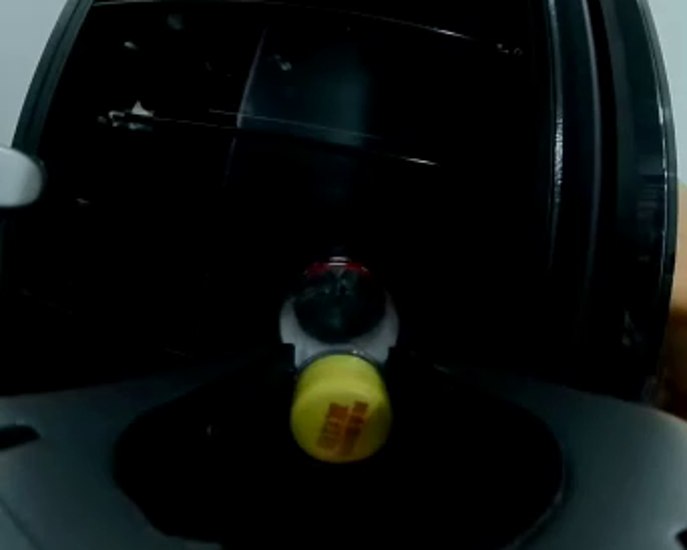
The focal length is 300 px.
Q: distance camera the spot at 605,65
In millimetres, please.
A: 89 millimetres
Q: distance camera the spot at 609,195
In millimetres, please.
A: 98 millimetres
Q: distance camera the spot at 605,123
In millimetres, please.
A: 93 millimetres
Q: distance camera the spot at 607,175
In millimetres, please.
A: 97 millimetres
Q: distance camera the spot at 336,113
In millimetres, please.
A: 418 millimetres
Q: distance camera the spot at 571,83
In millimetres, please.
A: 107 millimetres
